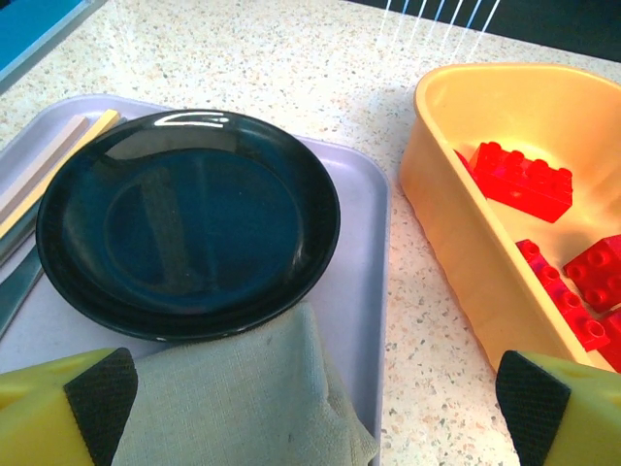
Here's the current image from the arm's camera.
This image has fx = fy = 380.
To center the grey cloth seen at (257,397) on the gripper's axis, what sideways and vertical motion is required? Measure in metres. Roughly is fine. Left by 0.02 metres and down by 0.05 metres
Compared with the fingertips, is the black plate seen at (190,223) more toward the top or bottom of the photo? Top
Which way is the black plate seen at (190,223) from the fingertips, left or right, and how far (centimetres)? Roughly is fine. Left by 7 centimetres
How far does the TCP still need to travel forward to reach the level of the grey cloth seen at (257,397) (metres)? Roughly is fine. About 0.03 metres
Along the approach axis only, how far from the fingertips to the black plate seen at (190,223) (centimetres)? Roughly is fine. About 11 centimetres
